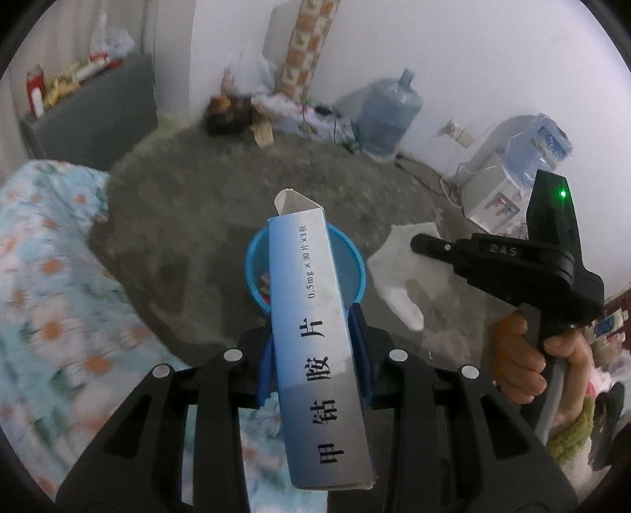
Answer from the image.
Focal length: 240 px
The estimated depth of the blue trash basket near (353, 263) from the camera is 0.548 m.
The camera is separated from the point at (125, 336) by 0.148 m.
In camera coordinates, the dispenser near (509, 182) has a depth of 0.874 m.
